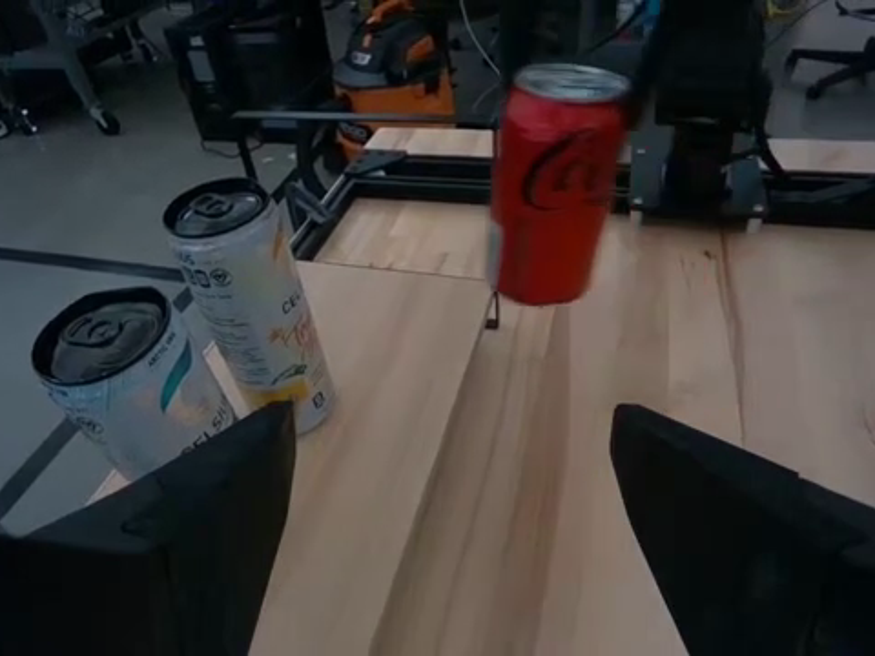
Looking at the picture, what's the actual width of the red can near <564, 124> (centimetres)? 6.1 cm
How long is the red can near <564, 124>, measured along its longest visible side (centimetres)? 12.7 cm
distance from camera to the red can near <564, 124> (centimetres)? 27.5 cm
